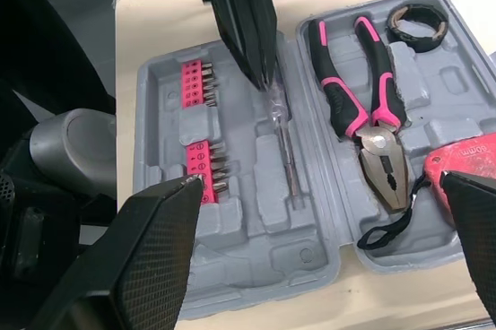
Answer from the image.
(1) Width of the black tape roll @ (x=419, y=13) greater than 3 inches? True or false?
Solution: false
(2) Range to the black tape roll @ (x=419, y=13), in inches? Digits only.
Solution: 10.6
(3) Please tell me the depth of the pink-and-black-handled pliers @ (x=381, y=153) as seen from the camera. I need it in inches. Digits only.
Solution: 8.3
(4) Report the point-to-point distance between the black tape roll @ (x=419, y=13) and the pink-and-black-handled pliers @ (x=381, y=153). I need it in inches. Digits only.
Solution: 5.1
